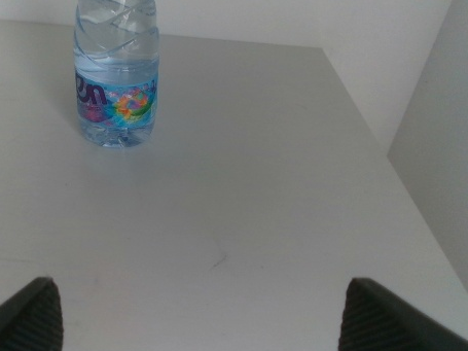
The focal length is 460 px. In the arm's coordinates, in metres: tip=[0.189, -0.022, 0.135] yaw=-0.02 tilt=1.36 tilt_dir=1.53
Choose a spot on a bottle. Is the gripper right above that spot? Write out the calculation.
Bottle: pixel (116, 33)
Where the gripper would land: below the picture
Gap right in the picture ≈ -0.050 m
Gap up in the picture ≈ 0.249 m
Picture right, in the arm's axes = (cos(yaw), sin(yaw)) = (cos(-0.02), sin(-0.02)) = (1.000, -0.020)
Picture up, in the arm's axes = (-sin(yaw), cos(yaw)) = (0.020, 1.000)
Move = gap right · picture right + gap up · picture up = -0.050 · (1.000, -0.020) + 0.249 · (0.020, 1.000) = (-0.045, 0.250) m
Target = tip + move = (0.189, -0.022) + (-0.045, 0.250) = (0.144, 0.228) m
Length of the move = √((-0.045)² + 0.250²) = 0.254 m
Lined up (within 0.02 m)? 0.254 ≥ 0.02, so no
